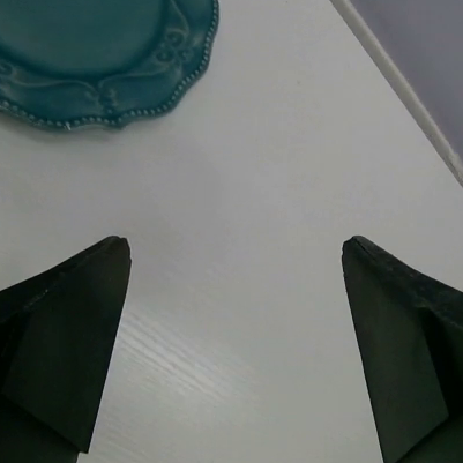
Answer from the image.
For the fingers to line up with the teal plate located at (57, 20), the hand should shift 0.105 m to the left.
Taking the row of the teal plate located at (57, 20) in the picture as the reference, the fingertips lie below it.
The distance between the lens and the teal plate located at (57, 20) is 0.254 m.
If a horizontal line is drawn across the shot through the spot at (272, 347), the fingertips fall above it.
